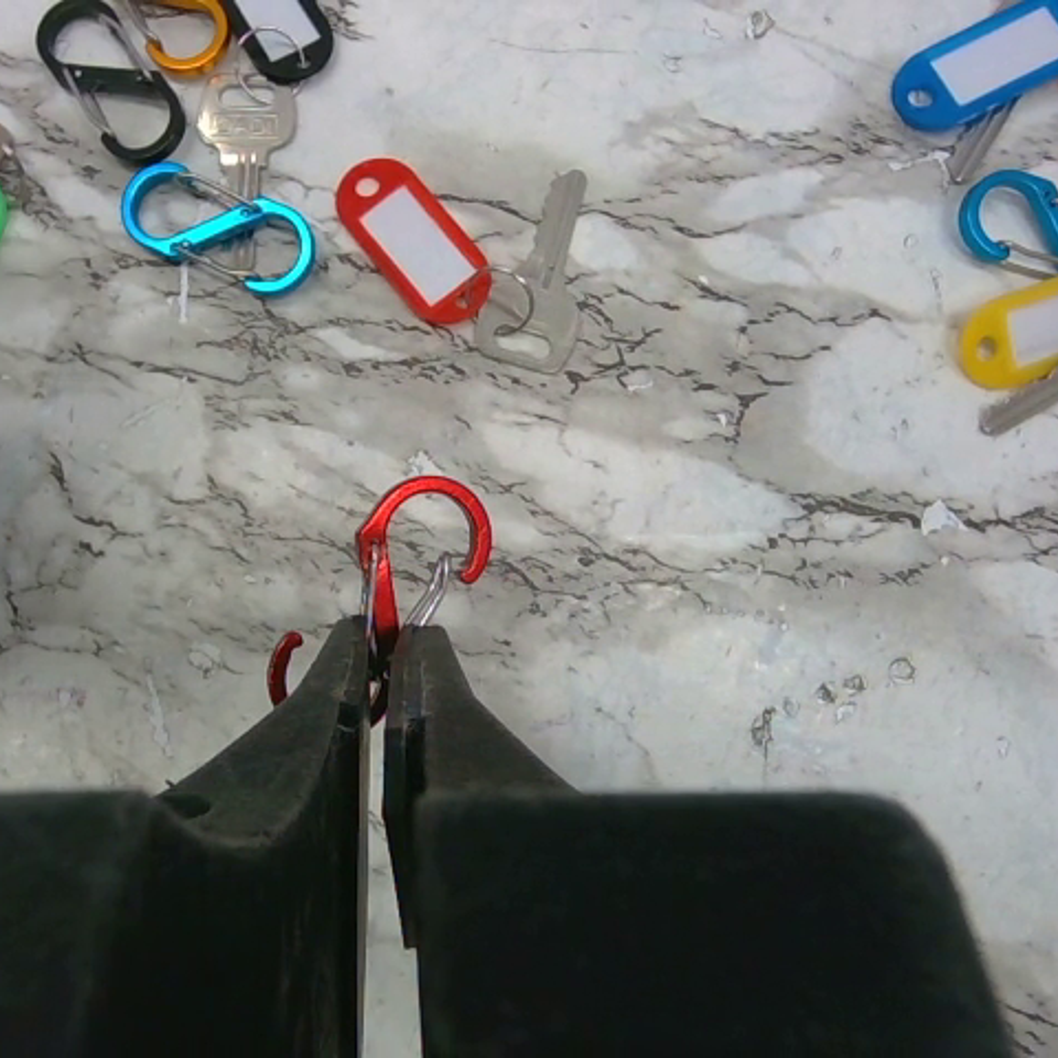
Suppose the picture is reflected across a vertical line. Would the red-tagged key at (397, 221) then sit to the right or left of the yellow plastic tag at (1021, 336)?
right

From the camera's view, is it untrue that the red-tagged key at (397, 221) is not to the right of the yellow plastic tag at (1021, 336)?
no

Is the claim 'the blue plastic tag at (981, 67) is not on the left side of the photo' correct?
yes

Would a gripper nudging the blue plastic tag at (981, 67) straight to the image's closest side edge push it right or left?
right

